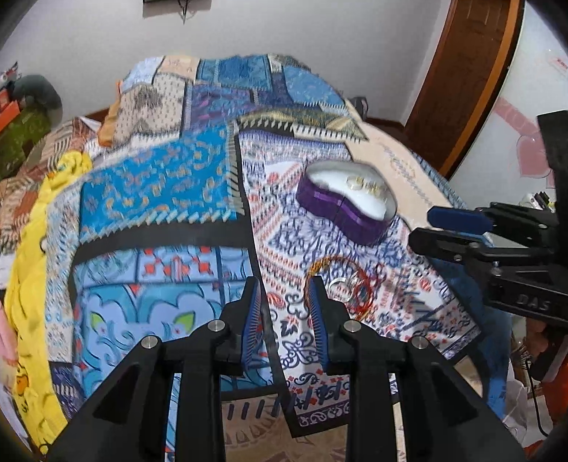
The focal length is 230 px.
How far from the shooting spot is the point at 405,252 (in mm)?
201

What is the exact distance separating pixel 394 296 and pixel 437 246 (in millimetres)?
71

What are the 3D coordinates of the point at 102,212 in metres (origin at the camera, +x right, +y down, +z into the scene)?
(-0.197, -0.019, 0.185)

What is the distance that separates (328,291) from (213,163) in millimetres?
194

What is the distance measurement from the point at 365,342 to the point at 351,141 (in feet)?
1.151

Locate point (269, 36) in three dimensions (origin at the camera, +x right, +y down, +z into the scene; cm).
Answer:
(-9.5, -124.6, 103.7)

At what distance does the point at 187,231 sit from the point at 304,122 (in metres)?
0.262

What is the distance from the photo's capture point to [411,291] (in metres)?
0.173

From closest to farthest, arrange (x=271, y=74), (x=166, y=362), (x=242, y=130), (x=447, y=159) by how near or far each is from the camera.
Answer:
1. (x=166, y=362)
2. (x=242, y=130)
3. (x=271, y=74)
4. (x=447, y=159)

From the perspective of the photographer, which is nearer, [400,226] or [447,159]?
[400,226]

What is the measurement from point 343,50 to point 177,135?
1.536 meters

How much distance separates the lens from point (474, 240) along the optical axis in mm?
98

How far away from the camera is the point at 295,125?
0.321m

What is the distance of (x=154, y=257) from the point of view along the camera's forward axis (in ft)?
0.507

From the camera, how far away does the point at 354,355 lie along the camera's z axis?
0.064 meters

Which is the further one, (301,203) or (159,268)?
(301,203)

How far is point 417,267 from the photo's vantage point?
19.0cm

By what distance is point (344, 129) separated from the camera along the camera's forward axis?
36.7 cm

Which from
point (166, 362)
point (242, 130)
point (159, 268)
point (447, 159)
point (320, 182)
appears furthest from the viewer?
point (447, 159)

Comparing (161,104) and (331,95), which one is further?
(331,95)

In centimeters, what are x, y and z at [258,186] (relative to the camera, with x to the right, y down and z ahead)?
(-2.8, -5.0, 24.6)

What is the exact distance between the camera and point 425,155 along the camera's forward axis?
5.525 ft

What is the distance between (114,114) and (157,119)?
21.4cm
